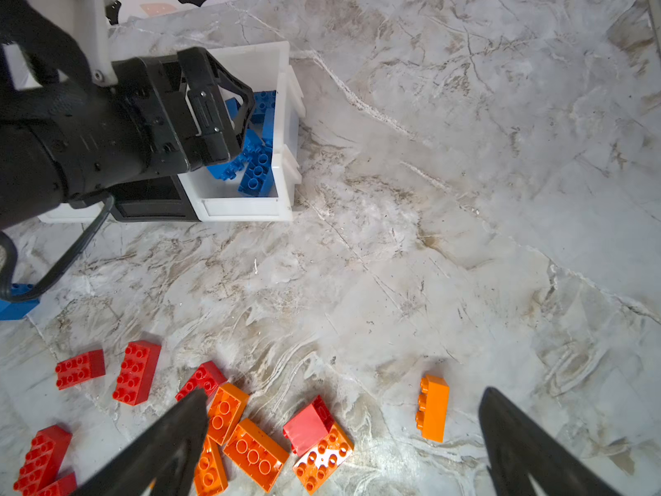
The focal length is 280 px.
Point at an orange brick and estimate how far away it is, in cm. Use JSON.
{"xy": [252, 450], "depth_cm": 29.8}
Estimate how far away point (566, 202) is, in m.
0.307
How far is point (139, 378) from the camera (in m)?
0.335
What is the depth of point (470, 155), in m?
0.333
